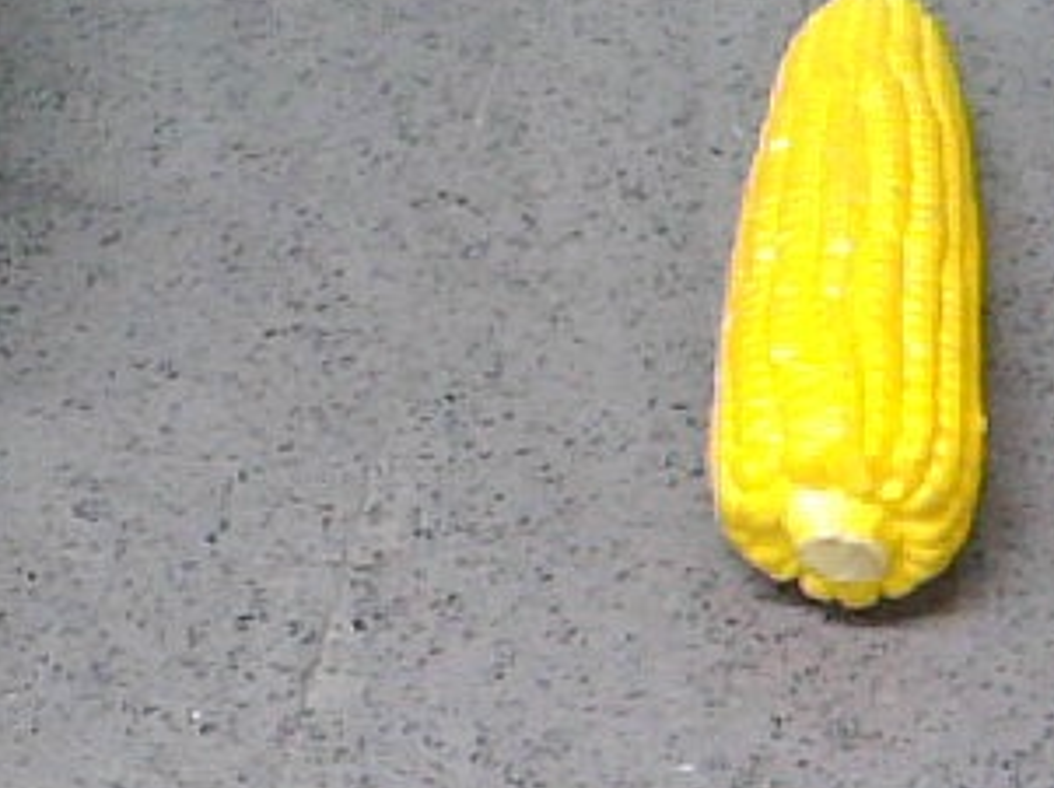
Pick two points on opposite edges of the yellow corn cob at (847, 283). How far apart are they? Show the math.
Physical size ~ 4.9 cm
Edge pixels: (730, 283), (978, 283)
Apparent size = 978 - 730 = 248 px
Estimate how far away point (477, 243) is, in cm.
39.8
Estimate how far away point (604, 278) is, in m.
0.391
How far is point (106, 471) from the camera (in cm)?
35.7
